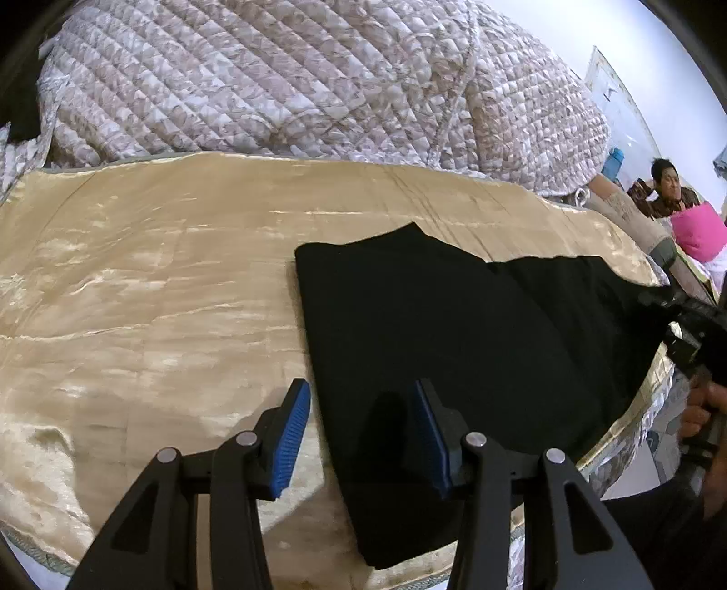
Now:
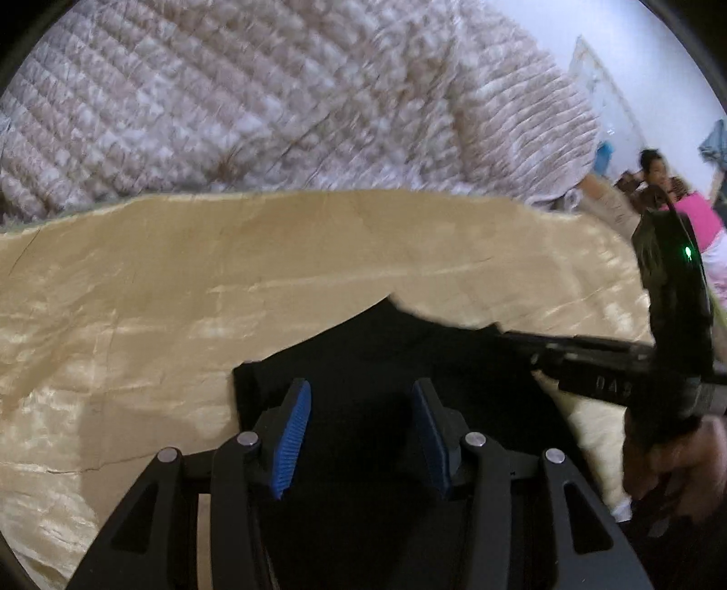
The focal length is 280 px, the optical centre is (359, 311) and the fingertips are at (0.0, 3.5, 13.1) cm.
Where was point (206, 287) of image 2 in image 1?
[266, 210]
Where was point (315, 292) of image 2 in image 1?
[356, 220]
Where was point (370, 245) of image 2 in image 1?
[399, 198]
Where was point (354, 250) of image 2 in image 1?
[386, 200]
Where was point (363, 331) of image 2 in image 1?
[390, 254]
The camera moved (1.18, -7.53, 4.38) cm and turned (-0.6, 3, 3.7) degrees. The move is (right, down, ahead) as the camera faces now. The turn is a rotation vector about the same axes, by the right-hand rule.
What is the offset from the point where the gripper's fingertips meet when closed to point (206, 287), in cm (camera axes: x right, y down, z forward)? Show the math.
Match in image 1: (266, 210)
Lens distortion: too large to triangulate
Depth ≈ 19.5 cm
Right of the camera ≈ -12.0 cm
Down from the camera ≈ -1.9 cm
From the fingertips = (right, down, depth) - fingertips = (-12.0, -1.9, 19.5) - (0.0, 3.5, 13.1) = (-12.0, -5.4, 6.4) cm
Between the fingers? no
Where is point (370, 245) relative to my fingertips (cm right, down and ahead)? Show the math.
Match in image 1: (399, 198)
Lens distortion: too large to triangulate
Depth ≈ 27.1 cm
Right of the camera ≈ 1.2 cm
Down from the camera ≈ -6.5 cm
From the fingertips = (right, down, depth) - fingertips = (1.2, -6.5, 27.1) - (0.0, 3.5, 13.1) = (1.2, -10.0, 14.0) cm
Between the fingers? no
